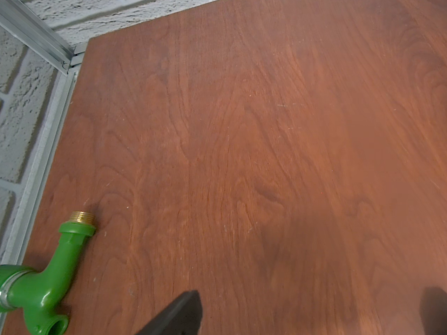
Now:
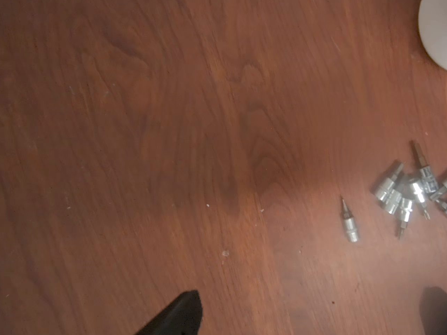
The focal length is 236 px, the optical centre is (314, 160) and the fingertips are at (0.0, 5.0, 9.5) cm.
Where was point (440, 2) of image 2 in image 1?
out of view
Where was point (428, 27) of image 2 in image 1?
out of view
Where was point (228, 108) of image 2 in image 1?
[346, 238]
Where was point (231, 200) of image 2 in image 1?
[354, 334]
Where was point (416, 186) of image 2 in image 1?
out of view
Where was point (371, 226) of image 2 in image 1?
out of view
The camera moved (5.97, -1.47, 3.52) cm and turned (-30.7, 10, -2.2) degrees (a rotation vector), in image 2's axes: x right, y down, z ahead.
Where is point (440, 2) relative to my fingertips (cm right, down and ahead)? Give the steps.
In image 1: out of view, so can't triangulate
Depth ~ 14.8 cm
Right of the camera ~ 7.9 cm
Down from the camera ~ -9.4 cm
From the fingertips = (right, down, depth) - fingertips = (7.9, -9.4, 14.8) - (0.0, 5.0, 9.5) = (7.9, -14.4, 5.3) cm
Between the fingers? no
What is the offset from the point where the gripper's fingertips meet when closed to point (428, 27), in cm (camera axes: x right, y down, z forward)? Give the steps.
In image 1: out of view, so can't triangulate
Depth ~ 17.3 cm
Right of the camera ~ 8.4 cm
Down from the camera ~ -9.2 cm
From the fingertips = (right, down, depth) - fingertips = (8.4, -9.2, 17.3) - (0.0, 5.0, 9.5) = (8.4, -14.2, 7.8) cm
Between the fingers? no
